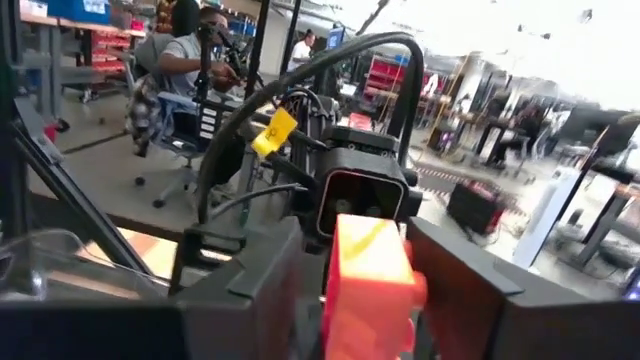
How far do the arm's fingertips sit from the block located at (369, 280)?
3.2 centimetres.

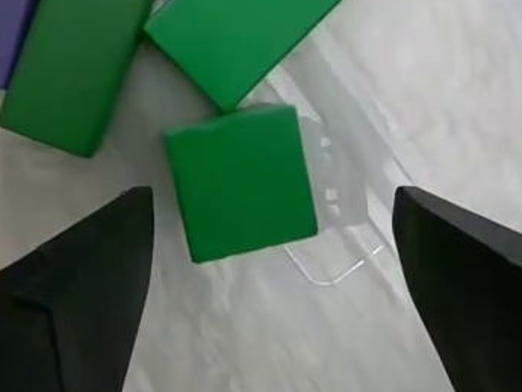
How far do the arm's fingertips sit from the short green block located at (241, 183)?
1.3 centimetres.

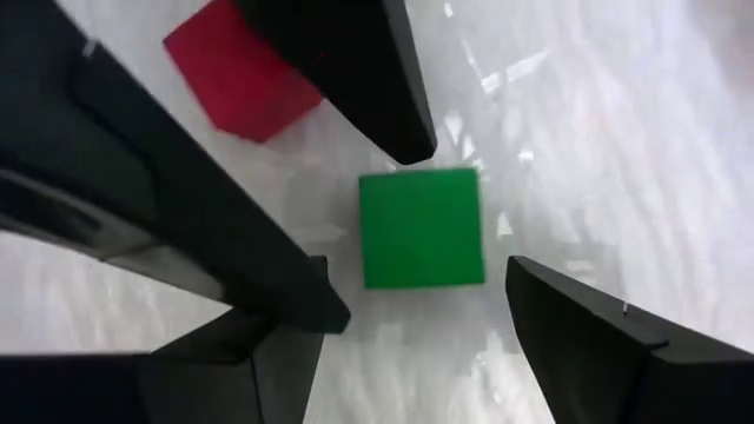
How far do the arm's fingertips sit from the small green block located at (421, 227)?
1.4 centimetres.

